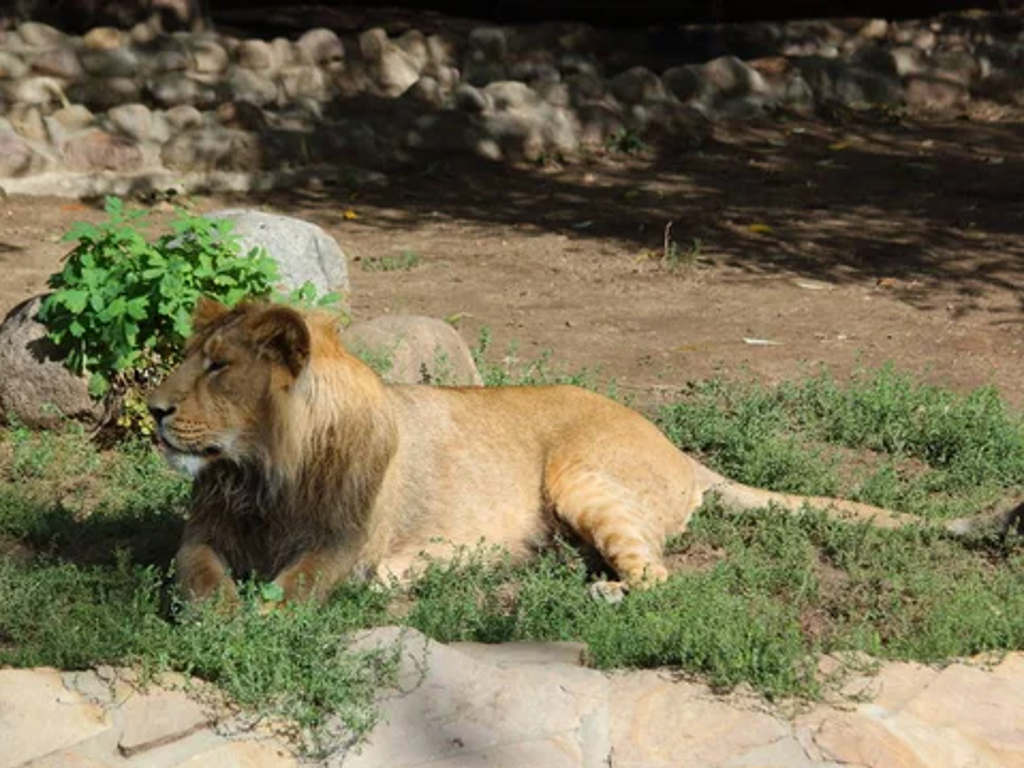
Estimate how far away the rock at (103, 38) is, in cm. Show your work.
Edge pixels: (82, 38), (124, 38)
True size ~ 35.2 cm
Size in pixels = 124 - 82 = 42 px
Focal length ~ 3440 px
Depth = focal length * true size / size in pixels = 3440 * 35.2 / 42 = 2883.0 cm
